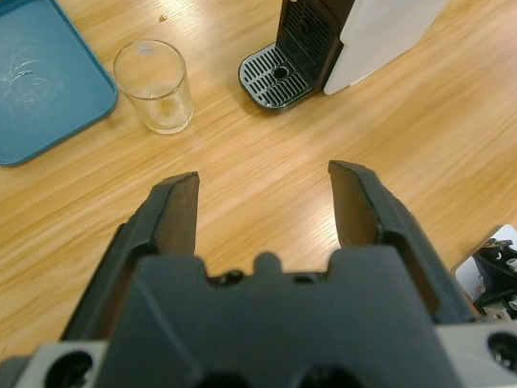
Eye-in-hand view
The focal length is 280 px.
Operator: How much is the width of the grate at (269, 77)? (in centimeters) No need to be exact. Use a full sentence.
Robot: The true width of the grate at (269, 77) is 7 centimeters.
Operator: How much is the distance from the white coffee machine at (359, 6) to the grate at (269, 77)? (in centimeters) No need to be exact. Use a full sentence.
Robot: Between the white coffee machine at (359, 6) and the grate at (269, 77), the distance is 14 centimeters.
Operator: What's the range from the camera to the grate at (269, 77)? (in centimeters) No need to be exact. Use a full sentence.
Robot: The grate at (269, 77) has a depth from the camera of 36 centimeters.
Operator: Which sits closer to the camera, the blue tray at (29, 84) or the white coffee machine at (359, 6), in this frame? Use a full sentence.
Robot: Between the blue tray at (29, 84) and the white coffee machine at (359, 6), the one that comes first in depth is the white coffee machine.
